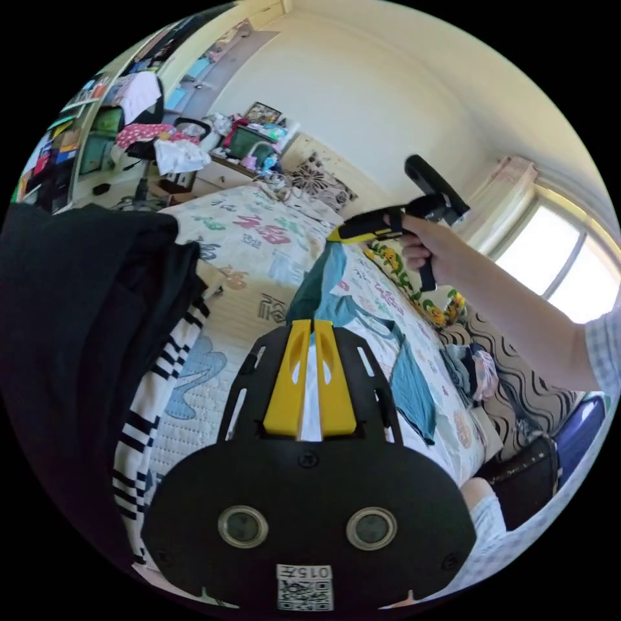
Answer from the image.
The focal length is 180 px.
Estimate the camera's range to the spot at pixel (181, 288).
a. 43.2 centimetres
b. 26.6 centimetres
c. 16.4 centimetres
c.
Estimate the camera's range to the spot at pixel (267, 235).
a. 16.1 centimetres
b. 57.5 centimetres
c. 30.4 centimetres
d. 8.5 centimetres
b.
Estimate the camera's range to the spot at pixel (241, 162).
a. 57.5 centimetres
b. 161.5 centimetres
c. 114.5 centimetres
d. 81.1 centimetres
c.
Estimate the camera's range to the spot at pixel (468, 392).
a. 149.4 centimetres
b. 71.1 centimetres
b.
